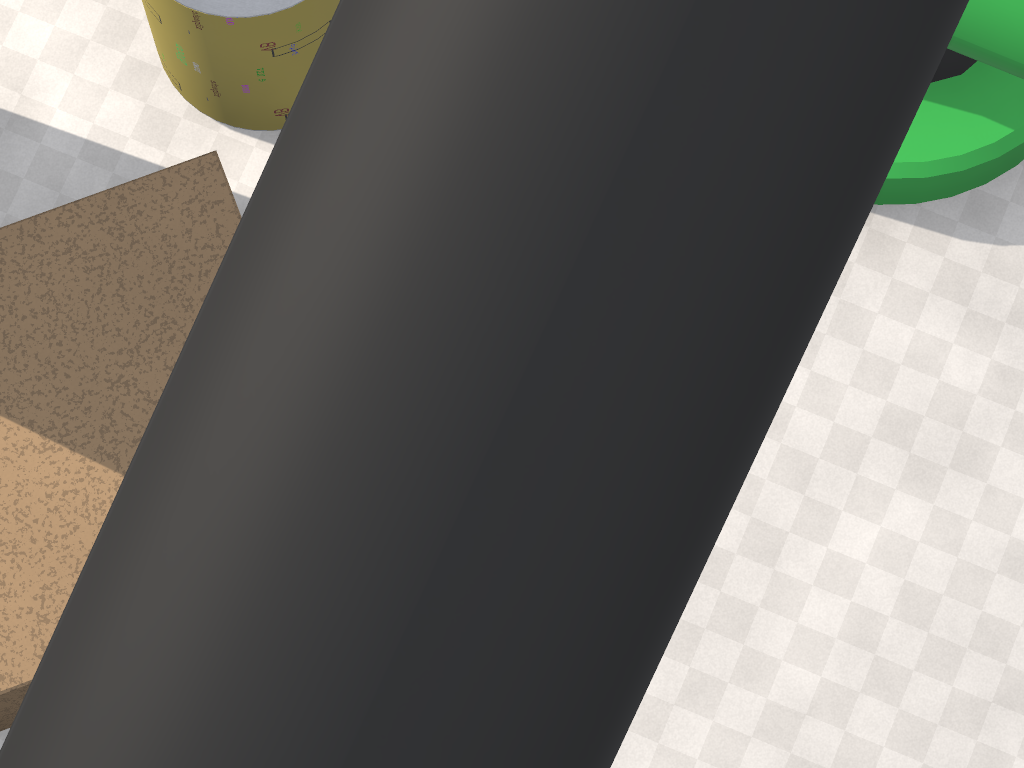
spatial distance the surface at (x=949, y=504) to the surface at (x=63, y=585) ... 282 mm
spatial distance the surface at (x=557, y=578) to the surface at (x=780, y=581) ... 573 mm
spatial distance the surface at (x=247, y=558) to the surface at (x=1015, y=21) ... 507 mm
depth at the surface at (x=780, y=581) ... 976 mm
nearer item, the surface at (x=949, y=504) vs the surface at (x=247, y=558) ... the surface at (x=247, y=558)
